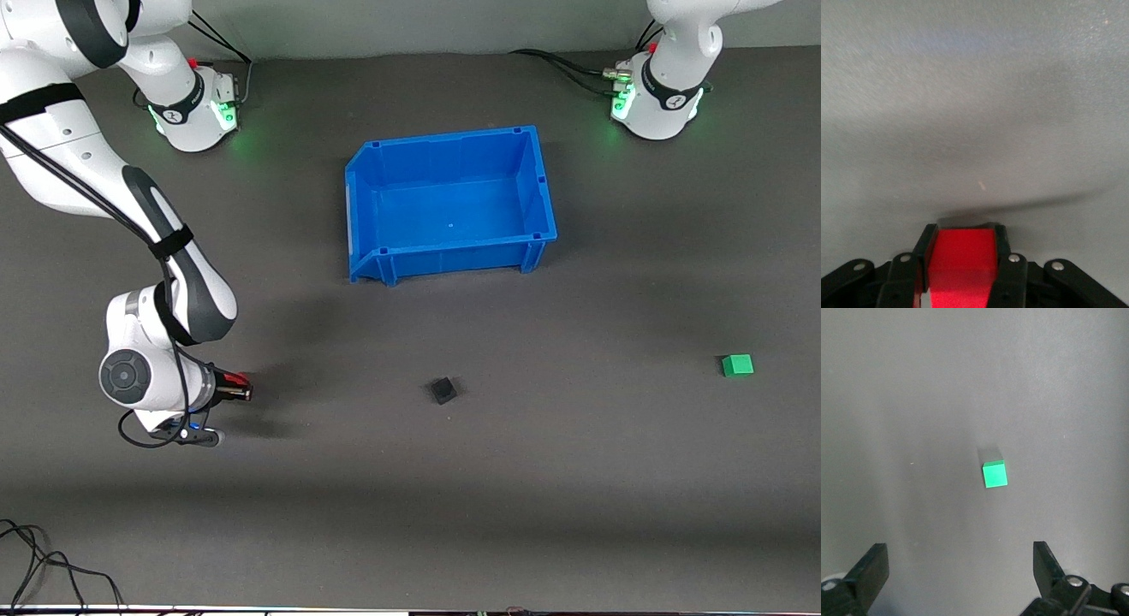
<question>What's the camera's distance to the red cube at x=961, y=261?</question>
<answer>Roughly 12.5 cm.</answer>
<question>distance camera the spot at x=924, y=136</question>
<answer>Roughly 13.4 cm.</answer>
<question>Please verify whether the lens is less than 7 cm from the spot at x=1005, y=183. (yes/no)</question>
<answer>No.</answer>
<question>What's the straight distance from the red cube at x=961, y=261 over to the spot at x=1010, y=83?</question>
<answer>Roughly 9.4 cm.</answer>
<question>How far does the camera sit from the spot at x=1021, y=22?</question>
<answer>Roughly 11.8 cm.</answer>
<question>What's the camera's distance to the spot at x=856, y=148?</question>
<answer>Roughly 13.7 cm.</answer>
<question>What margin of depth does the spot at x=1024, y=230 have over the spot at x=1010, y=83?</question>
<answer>Roughly 2.4 cm.</answer>
